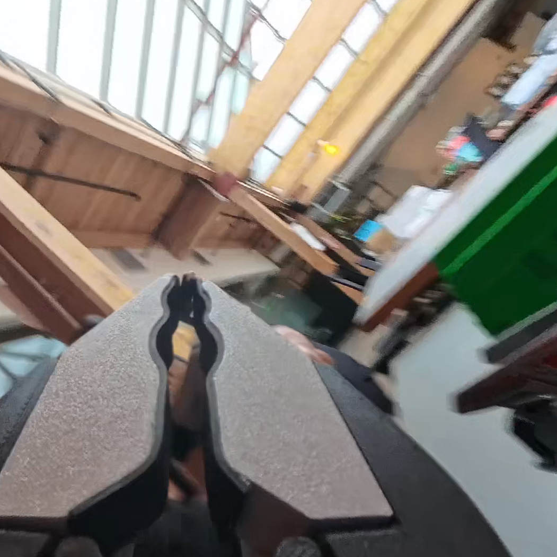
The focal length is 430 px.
* **depth to the spot at (444,415) (inches):** 17
* **distance between the spot at (144,474) and the spot at (283,530) (inches):** 1
* **camera range to the spot at (64,354) (inches):** 3
* **farther from camera (the spot at (534,365) vs the spot at (144,474)):** spot at (534,365)
* **depth reading for the spot at (269,479) (inches):** 3
* **the spot at (258,536) distance to camera (inches):** 3
